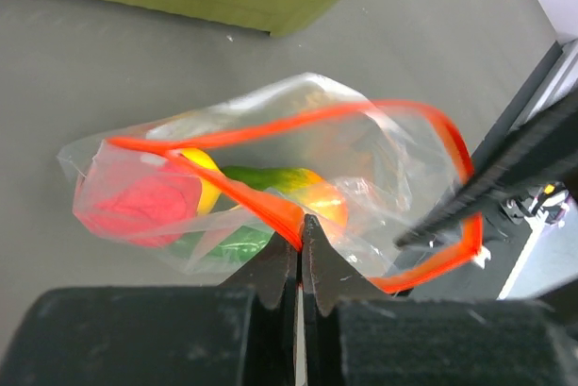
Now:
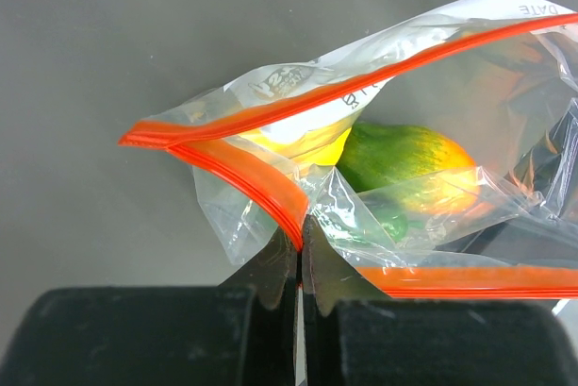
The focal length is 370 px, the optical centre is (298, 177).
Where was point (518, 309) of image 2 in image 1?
on the gripper
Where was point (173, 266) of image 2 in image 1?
hidden
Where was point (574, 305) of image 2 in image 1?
hidden
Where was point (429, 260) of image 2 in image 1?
hidden
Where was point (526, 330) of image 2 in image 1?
on the gripper
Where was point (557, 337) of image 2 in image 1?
on the gripper
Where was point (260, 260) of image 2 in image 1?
on the gripper
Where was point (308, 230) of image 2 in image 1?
on the gripper
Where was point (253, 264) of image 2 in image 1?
on the gripper
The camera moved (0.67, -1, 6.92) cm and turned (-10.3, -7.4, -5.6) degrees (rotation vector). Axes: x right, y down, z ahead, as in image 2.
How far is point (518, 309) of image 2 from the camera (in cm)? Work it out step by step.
Same point in image 1: it moves with the camera, so can't triangulate
Estimated depth ~ 3.4 cm
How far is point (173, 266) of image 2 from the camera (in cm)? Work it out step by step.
Same point in image 1: hidden, so can't triangulate
Estimated depth ~ 26.7 cm
